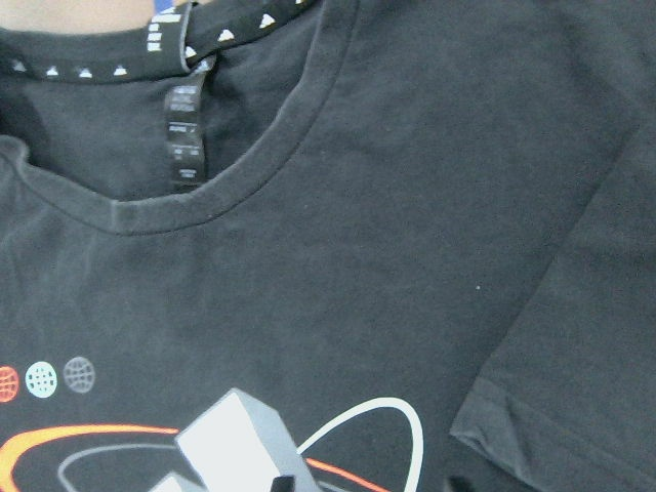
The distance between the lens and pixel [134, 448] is 22cm.
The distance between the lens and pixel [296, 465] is 20cm.
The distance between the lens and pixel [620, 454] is 17cm.
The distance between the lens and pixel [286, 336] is 20cm.
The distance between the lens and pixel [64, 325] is 23cm.
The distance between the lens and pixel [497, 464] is 18cm.
